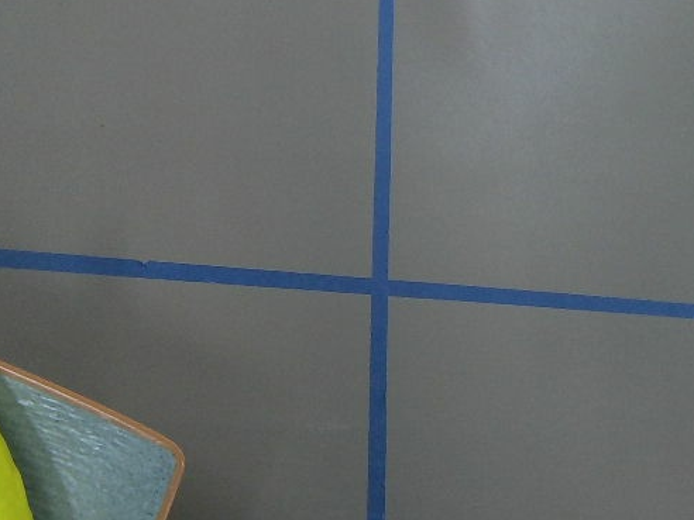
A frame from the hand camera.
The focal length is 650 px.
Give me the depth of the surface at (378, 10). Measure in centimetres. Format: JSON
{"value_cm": 44.2}
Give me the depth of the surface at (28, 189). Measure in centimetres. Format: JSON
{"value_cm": 37.0}
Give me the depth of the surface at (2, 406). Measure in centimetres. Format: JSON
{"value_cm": 29.1}
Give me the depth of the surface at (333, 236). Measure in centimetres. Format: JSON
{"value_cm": 39.5}
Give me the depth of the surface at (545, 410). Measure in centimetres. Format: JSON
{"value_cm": 39.0}
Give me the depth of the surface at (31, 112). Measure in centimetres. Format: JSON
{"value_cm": 38.2}
